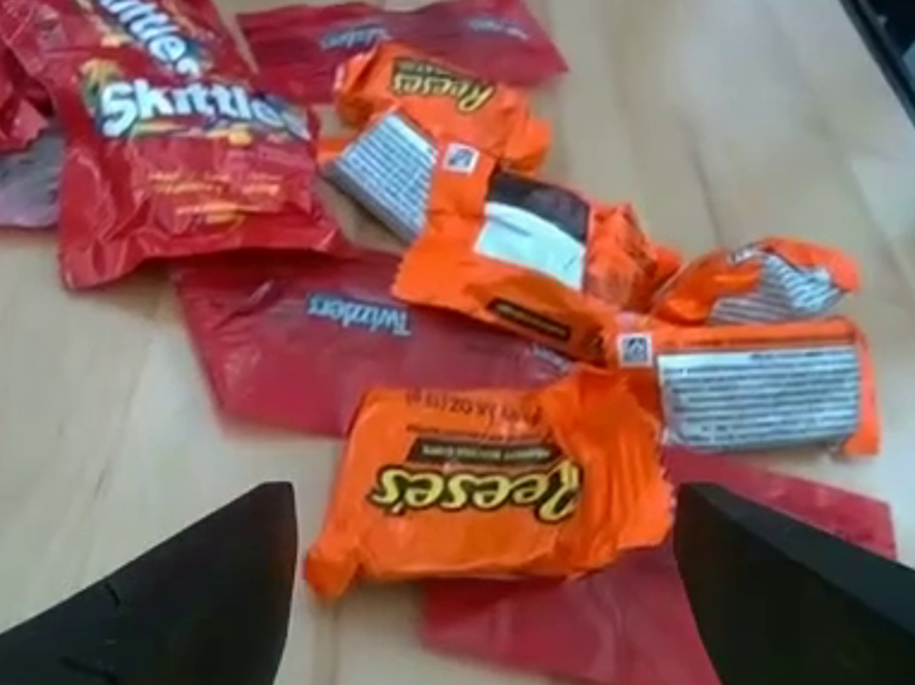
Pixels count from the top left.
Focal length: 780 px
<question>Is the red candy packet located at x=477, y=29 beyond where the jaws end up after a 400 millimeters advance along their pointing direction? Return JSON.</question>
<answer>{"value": false}</answer>
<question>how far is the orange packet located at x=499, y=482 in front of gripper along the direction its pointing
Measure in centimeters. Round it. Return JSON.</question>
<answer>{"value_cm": 5}</answer>
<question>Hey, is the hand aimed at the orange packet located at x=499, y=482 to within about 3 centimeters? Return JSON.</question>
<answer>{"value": true}</answer>
